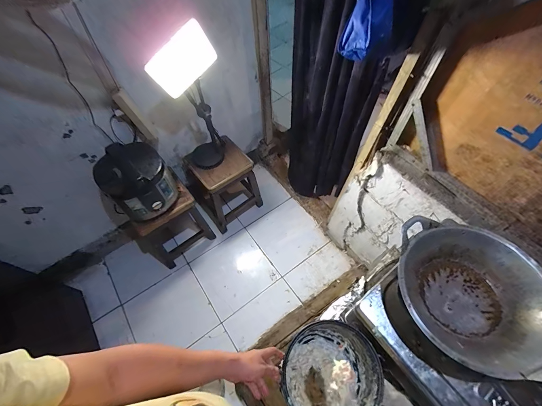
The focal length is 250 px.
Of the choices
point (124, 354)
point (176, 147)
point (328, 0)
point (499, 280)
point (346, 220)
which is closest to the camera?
point (124, 354)

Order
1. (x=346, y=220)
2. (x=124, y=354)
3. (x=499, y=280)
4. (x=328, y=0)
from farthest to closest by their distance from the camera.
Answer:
(x=346, y=220) > (x=328, y=0) > (x=499, y=280) > (x=124, y=354)

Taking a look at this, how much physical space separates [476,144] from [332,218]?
811 mm

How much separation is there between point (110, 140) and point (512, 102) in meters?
1.47

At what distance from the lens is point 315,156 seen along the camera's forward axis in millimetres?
1538

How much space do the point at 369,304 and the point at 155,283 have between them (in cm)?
131.5

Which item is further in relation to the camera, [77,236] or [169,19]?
[77,236]

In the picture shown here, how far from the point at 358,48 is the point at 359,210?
0.78 m

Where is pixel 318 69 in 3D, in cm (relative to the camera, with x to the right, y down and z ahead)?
(20.3, -56.5, 108.1)

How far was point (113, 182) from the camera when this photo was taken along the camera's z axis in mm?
1043

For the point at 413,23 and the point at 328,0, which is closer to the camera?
the point at 413,23

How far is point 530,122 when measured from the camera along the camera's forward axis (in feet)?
2.03

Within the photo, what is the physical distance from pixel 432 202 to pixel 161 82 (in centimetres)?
113.7

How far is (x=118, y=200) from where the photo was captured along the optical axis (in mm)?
1055

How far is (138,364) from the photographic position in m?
0.40

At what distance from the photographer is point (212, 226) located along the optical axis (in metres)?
1.63

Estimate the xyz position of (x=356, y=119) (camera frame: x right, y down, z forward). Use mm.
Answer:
(361, -350, 1069)

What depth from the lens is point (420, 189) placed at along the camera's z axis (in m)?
0.88

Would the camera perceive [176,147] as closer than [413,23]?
No

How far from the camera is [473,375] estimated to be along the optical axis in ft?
1.81

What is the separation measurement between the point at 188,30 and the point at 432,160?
3.110 ft

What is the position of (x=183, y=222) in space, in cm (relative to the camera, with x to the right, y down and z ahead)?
(-55.4, 12.5, 161.9)

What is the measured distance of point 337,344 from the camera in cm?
74.5
